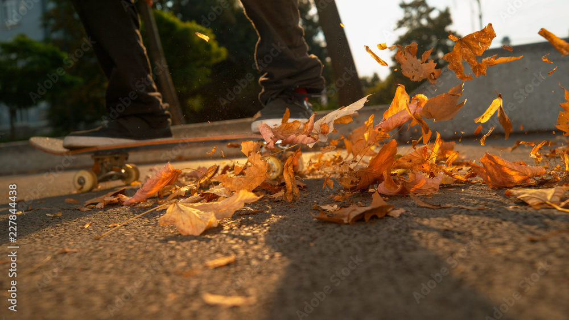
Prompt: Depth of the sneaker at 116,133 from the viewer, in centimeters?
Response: About 111.2 centimeters

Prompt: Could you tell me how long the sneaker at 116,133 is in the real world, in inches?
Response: About 11.3 inches

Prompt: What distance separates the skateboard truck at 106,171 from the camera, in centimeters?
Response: About 118.0 centimeters

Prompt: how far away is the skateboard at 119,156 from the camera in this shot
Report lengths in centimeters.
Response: About 118.9 centimeters

